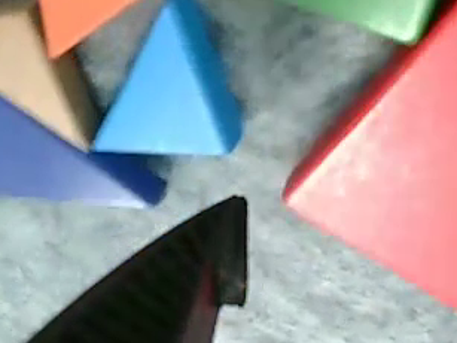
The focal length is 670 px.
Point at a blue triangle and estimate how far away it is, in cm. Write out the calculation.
Location: (176, 106)
Edges: (133, 66), (240, 122)
Size in pixels = √((240 − 133)² + (122 − 66)²) = 121 px
Actual size ≈ 2.4 cm
Depth = focal length × actual size / size in pixels = 670 × 2.4 / 121 = 13.3 cm
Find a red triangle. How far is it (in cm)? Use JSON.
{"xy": [427, 175], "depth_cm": 11.7}
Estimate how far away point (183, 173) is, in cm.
15.1
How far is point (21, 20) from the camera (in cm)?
12.8
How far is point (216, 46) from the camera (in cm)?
12.7
